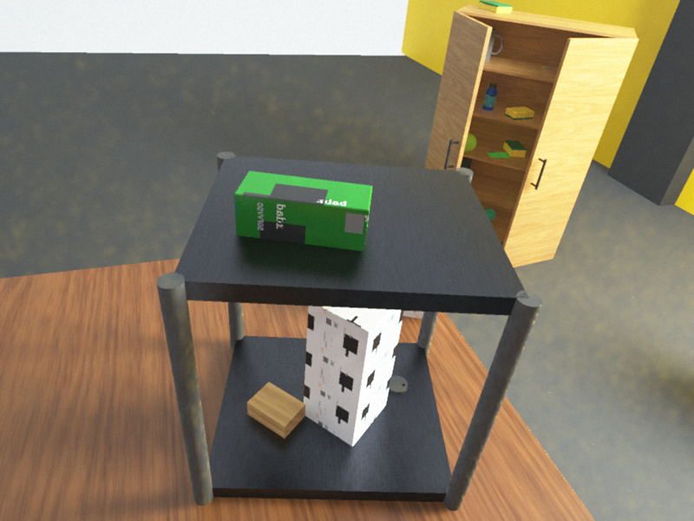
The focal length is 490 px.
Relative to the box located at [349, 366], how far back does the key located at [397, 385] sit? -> Approximately 13.7cm.
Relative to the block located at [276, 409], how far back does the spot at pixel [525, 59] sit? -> Approximately 143.5cm.
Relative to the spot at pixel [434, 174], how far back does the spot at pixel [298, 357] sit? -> Approximately 12.7cm.
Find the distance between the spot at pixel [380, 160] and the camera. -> Approximately 285.1cm.
